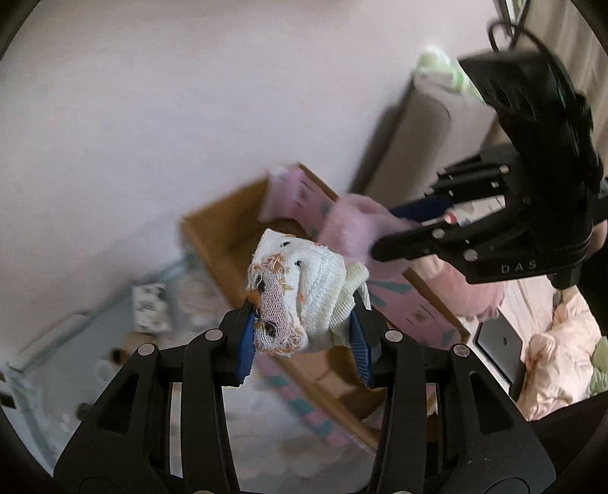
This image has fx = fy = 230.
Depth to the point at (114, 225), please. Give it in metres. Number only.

0.180

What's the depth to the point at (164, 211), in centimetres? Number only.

22.3

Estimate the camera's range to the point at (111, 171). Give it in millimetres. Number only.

144

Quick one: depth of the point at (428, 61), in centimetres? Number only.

29.6

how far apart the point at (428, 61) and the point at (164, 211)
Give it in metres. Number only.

0.485

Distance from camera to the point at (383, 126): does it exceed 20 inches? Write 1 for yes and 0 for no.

0

